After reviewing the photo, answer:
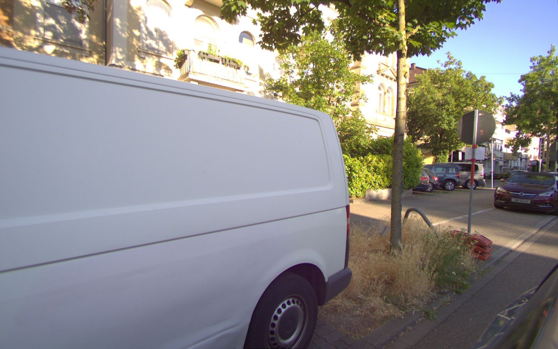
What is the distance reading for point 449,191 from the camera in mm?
17254

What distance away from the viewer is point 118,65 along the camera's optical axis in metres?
1.37

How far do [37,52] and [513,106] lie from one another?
68.4 feet

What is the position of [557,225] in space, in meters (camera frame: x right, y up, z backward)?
(7.78, -1.43, -7.95)

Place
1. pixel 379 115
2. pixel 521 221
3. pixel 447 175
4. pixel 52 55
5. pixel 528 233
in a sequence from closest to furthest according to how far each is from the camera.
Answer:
pixel 52 55
pixel 528 233
pixel 521 221
pixel 447 175
pixel 379 115

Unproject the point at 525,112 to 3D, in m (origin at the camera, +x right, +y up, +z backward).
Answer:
(12.58, 2.86, -14.54)

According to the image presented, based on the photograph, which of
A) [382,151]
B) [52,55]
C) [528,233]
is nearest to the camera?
[52,55]

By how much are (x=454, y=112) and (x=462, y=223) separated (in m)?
19.6

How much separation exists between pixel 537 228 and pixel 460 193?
9.38 metres

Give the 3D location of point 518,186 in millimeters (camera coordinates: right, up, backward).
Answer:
(8717, -532, -10322)

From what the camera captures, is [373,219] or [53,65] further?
[373,219]

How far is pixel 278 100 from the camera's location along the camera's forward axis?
6.48 feet

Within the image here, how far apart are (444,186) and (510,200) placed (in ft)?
35.0

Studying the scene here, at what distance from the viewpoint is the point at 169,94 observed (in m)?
1.46

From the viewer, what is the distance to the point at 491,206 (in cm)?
1099

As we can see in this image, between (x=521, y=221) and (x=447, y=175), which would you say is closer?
(x=521, y=221)

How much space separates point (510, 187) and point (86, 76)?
43.2 ft

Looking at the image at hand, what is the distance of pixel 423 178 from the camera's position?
1534 centimetres

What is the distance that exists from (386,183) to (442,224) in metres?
4.72

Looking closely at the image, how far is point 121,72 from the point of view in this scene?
52.8 inches

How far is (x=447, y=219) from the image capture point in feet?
26.7

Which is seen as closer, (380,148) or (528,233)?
(528,233)

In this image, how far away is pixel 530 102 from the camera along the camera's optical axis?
15.2 metres
